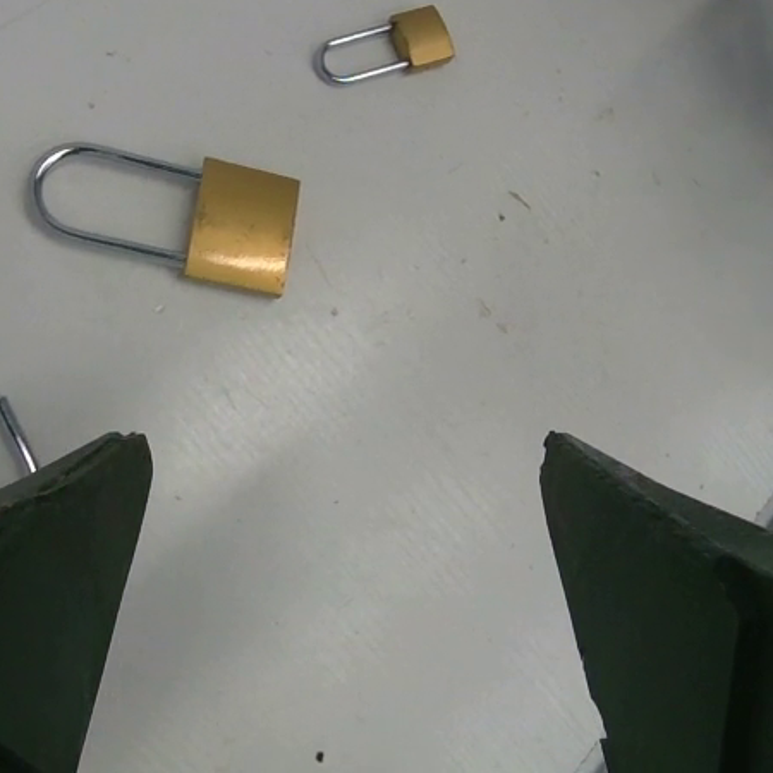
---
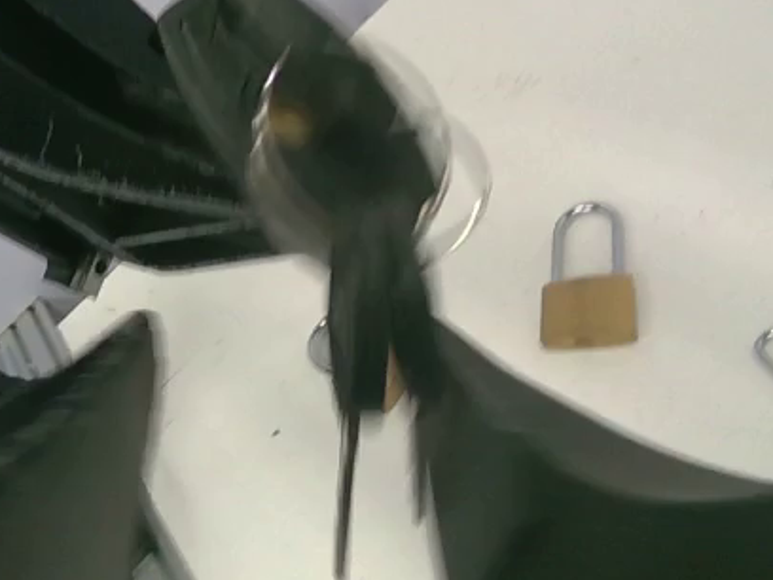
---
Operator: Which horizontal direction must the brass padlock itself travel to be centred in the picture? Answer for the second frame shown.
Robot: left
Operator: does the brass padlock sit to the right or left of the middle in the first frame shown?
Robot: left
